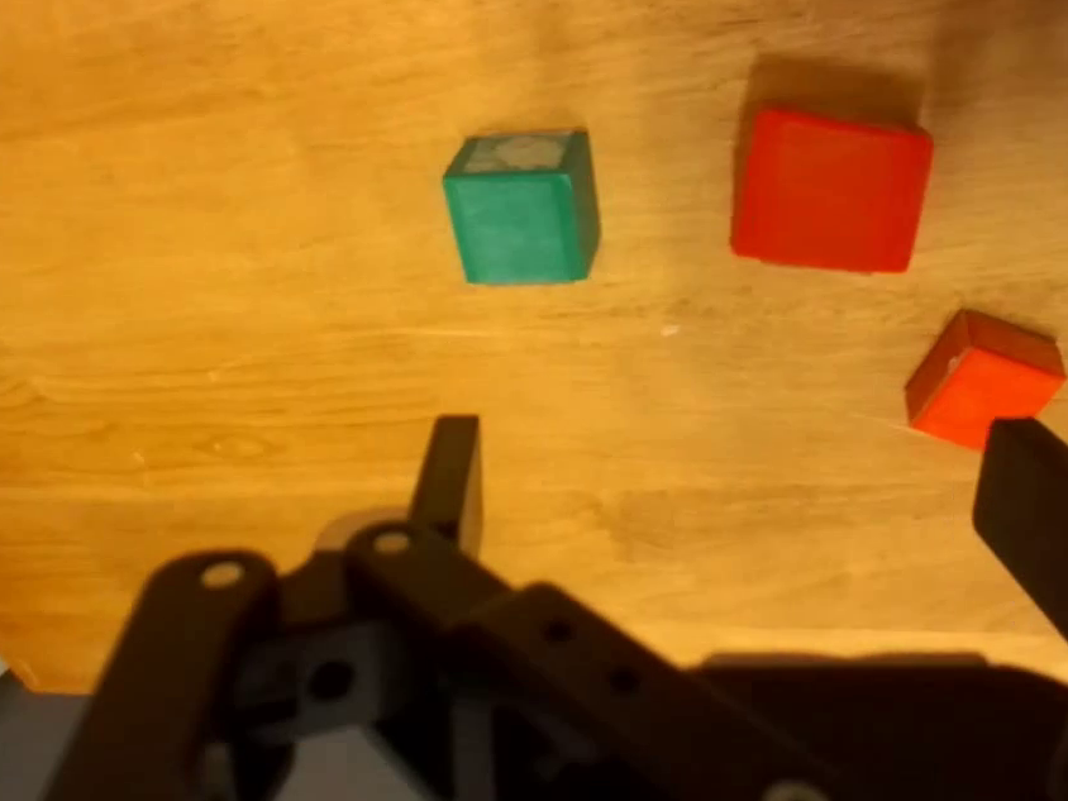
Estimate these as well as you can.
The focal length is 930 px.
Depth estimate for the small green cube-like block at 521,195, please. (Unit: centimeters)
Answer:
The small green cube-like block at 521,195 sits about 23.1 centimeters away.
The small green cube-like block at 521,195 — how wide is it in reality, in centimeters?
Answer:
About 3.8 centimeters across.
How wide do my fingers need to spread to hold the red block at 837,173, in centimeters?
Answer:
My estimate is 4.0 centimeters.
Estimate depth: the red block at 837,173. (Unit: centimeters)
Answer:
It's roughly 20.6 centimeters from the lens.
